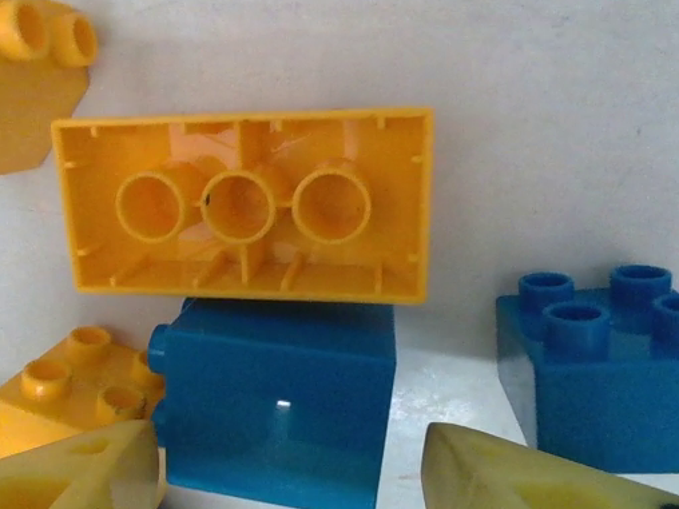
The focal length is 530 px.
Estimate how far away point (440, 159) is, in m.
0.102
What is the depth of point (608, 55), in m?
0.092
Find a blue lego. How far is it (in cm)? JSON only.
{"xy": [273, 401], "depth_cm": 8.8}
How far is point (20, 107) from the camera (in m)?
0.095
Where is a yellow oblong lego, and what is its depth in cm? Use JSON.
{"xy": [246, 207], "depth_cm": 9.4}
